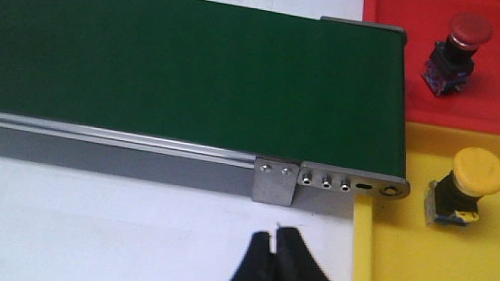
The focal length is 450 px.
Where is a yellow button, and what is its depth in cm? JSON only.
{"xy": [480, 172], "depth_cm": 32.7}
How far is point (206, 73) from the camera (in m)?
0.364
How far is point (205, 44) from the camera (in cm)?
38.0
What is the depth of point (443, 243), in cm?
37.4
